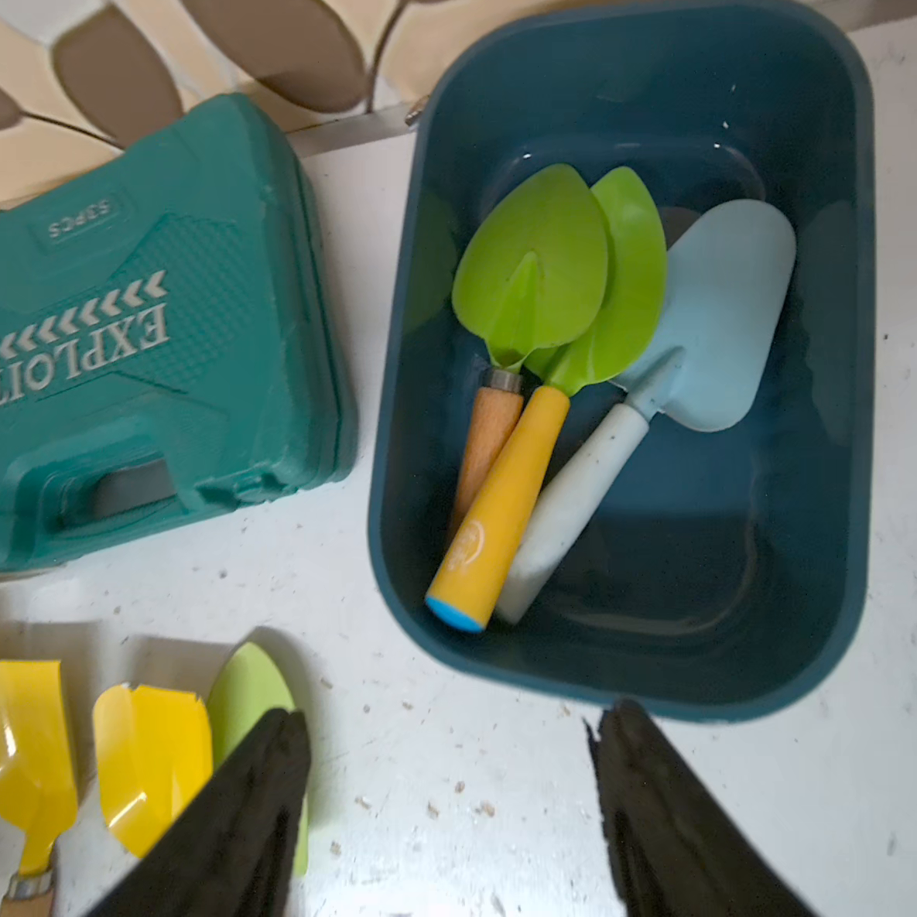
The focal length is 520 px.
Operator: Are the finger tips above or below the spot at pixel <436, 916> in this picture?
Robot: Above
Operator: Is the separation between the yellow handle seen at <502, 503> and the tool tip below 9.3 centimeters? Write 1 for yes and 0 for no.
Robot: 0
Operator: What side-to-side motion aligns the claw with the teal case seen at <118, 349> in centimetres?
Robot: Left by 16.0 centimeters
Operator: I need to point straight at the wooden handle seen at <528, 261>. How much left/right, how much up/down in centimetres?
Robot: Right by 3.9 centimeters, up by 5.0 centimeters
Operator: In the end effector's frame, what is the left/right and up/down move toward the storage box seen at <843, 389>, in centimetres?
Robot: Right by 13.4 centimeters, up by 2.5 centimeters
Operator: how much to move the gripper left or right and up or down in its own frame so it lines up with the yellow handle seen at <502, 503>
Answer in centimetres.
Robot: Right by 2.4 centimeters, down by 2.5 centimeters
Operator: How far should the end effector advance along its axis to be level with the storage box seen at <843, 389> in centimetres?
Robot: 10.2 centimeters
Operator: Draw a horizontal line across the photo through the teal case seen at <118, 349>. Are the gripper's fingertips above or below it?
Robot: Below
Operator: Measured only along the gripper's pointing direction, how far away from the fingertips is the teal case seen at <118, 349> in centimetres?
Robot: 18.4 centimeters
